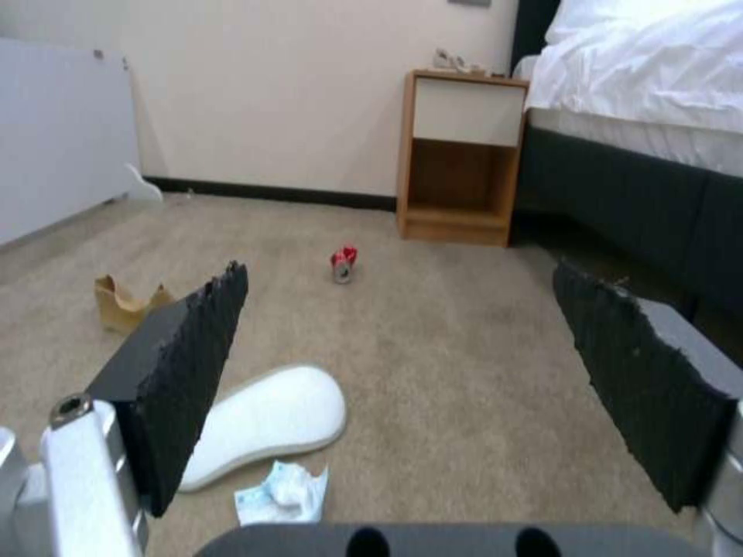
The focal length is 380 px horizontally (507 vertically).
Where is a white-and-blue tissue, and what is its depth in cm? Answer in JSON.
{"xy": [290, 496], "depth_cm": 47.8}
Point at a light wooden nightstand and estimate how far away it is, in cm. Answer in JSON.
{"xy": [463, 121], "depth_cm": 128.8}
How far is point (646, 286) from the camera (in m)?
1.011
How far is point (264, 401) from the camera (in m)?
0.567
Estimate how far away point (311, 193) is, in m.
1.677
